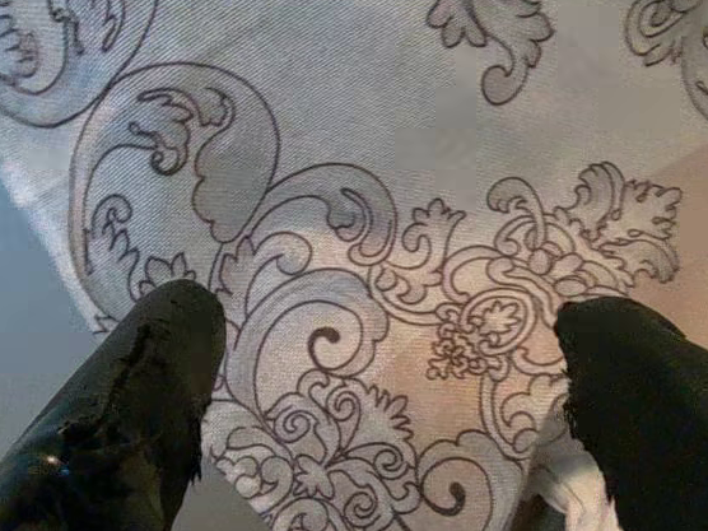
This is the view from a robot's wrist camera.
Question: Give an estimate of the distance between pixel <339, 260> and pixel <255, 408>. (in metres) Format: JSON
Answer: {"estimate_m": 0.068}

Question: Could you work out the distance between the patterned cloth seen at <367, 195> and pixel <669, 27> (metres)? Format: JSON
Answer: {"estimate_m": 0.148}

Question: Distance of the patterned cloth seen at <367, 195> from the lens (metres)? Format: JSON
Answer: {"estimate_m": 0.207}

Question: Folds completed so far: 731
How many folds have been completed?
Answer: So far, 731 folds have been completed.

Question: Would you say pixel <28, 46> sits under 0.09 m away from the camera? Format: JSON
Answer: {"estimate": false}

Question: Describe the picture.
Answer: Dark gripper fingers reach in over a pale fabric printed with swirling, leafy scroll designs in dark outline.

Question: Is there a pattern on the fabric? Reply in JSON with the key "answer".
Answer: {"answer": "yes"}

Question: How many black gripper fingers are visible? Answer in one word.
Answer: Two

